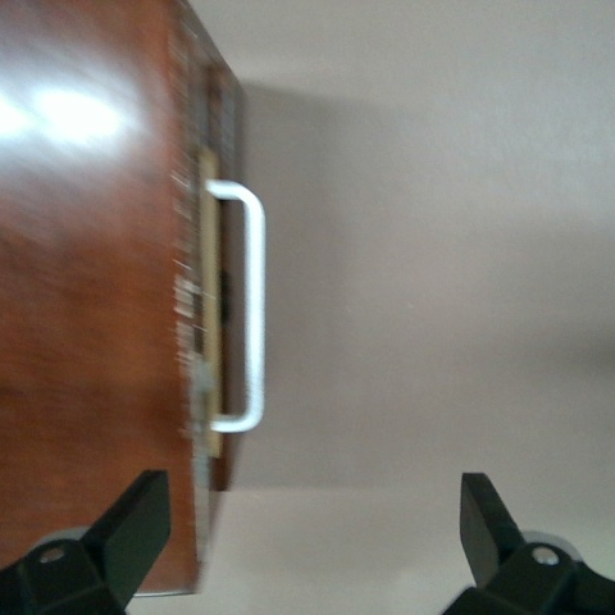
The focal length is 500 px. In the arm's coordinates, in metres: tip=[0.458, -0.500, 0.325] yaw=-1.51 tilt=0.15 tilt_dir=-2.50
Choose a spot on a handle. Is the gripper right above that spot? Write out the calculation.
Handle: pixel (229, 191)
Spot straight below the gripper: (307, 306)
Error right in the image ~ -0.047 m
Error up in the image ~ 0.106 m
Image right, in the arm's axes = (cos(yaw), sin(yaw)) = (cos(-1.51), sin(-1.51)) = (0.061, -0.998)
Image up, in the arm's axes = (-sin(yaw), cos(yaw)) = (0.998, 0.061)
Move = error right * image right + error up * image up = -0.047 * (0.061, -0.998) + 0.106 * (0.998, 0.061) = (0.103, 0.053) m
Target = tip + move = (0.458, -0.500) + (0.103, 0.053) = (0.561, -0.447) m
Length of the move = sqrt(0.103**2 + 0.053**2) = 0.116 m
Lined up (within 0.02 m)? 0.116 >= 0.02, so no
